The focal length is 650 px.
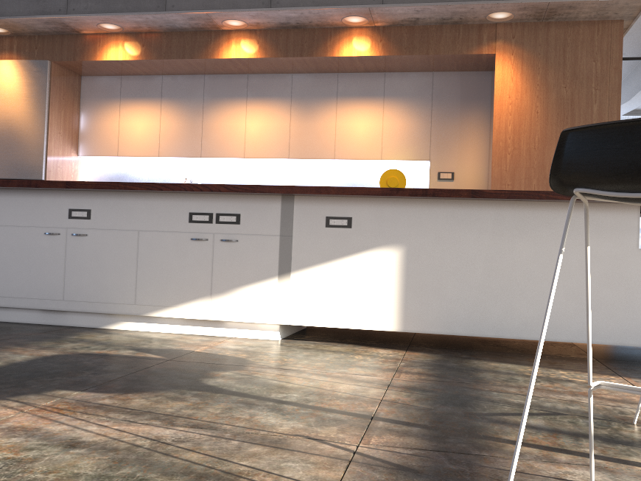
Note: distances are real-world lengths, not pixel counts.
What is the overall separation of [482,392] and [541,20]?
166 inches

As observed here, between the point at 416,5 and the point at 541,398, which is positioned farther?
the point at 416,5

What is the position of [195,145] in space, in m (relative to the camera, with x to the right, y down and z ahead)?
(-1.34, -1.02, 7.04)

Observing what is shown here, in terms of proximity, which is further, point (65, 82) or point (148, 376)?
point (65, 82)

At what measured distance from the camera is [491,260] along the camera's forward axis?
3816 millimetres

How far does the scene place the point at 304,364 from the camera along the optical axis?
3.24 meters

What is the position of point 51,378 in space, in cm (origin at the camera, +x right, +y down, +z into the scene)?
(-110, 56, 268)

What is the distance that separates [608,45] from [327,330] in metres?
3.55

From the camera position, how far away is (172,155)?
709cm

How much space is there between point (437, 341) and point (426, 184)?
2.72 meters

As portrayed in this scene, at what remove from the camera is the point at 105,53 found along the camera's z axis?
668 cm

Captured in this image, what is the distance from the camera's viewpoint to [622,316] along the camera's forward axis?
3.66 m

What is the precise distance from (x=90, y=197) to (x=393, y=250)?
204cm

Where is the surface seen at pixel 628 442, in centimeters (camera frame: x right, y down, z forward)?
(97, 64, 204)

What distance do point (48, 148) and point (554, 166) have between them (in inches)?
253

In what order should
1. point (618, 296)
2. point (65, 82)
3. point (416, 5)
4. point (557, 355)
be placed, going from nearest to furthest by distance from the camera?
1. point (618, 296)
2. point (557, 355)
3. point (416, 5)
4. point (65, 82)

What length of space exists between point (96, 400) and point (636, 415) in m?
1.91

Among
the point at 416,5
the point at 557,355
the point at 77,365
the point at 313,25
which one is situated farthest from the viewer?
the point at 313,25

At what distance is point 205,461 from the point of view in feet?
5.57

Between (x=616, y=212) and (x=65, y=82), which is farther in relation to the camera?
(x=65, y=82)

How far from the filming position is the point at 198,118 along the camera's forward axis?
7040 millimetres

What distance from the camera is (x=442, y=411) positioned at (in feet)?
7.74

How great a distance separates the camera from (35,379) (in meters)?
2.63
